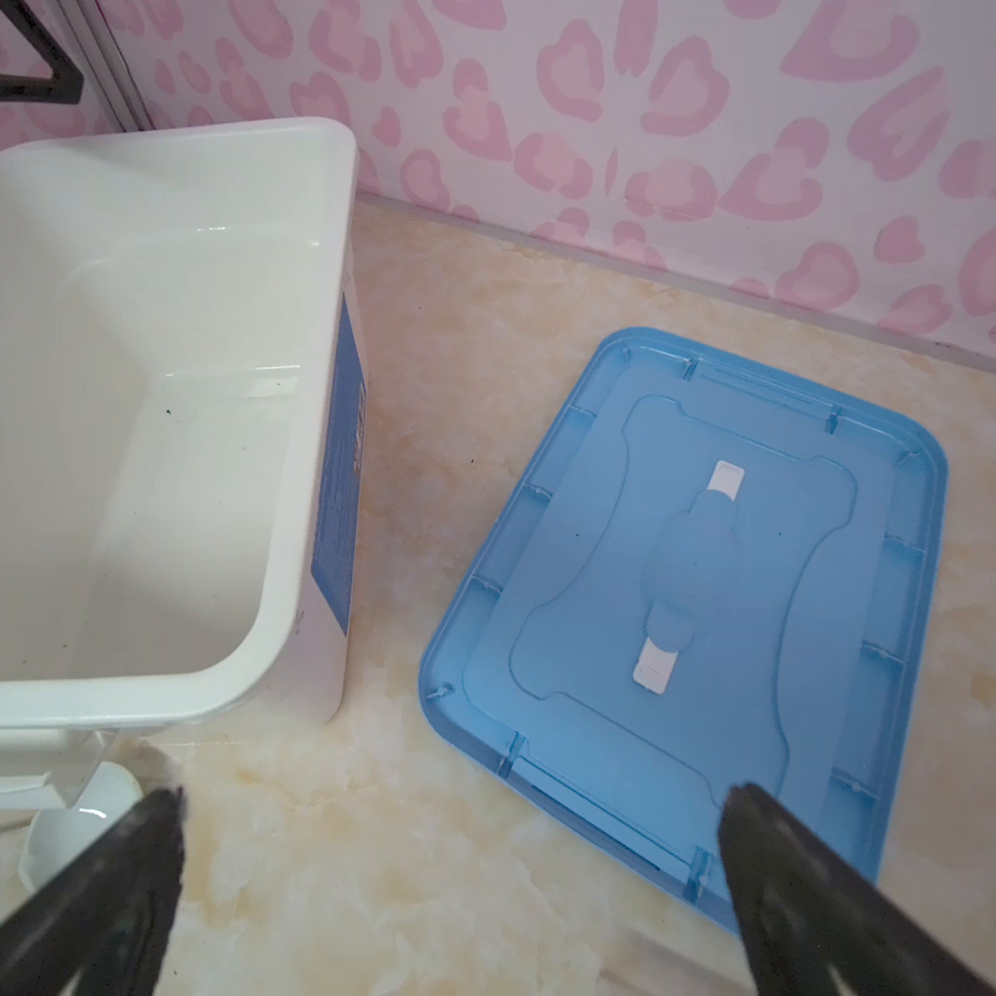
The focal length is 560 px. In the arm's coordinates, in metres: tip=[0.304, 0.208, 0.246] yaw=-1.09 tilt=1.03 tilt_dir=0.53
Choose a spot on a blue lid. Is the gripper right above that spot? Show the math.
Blue lid: at (678, 641)
Where the gripper would land: (483, 854)
Offset right in the image ≈ 0.121 m
Offset up in the image ≈ 0.102 m
Image right, in the arm's axes = (cos(yaw), sin(yaw)) = (cos(-1.09), sin(-1.09)) = (0.462, -0.887)
Image up, in the arm's axes = (-sin(yaw), cos(yaw)) = (0.887, 0.462)
Move = offset right × image right + offset up × image up = 0.121 × (0.462, -0.887) + 0.102 × (0.887, 0.462) = (0.146, -0.060) m
Goal = tip + move = (0.304, 0.208) + (0.146, -0.060) = (0.450, 0.148) m
Length of the move = √(0.146² + (-0.060)²) = 0.158 m
Lined up (within 0.02 m)? 0.158 ≥ 0.02, so no
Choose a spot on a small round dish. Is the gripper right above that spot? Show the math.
Small round dish: at (63, 832)
Where the gripper would land: (483, 854)
Offset right in the image ≈ -0.235 m
Offset up in the image ≈ 0.012 m
Image right, in the arm's axes = (cos(yaw), sin(yaw)) = (cos(-1.09), sin(-1.09)) = (0.462, -0.887)
Image up, in the arm's axes = (-sin(yaw), cos(yaw)) = (0.887, 0.462)
Move = offset right × image right + offset up × image up = -0.235 × (0.462, -0.887) + 0.012 × (0.887, 0.462) = (-0.098, 0.214) m
Goal = tip + move = (0.304, 0.208) + (-0.098, 0.214) = (0.206, 0.422) m
Length of the move = √((-0.098)² + 0.214²) = 0.235 m
Lined up (within 0.02 m)? 0.235 ≥ 0.02, so no
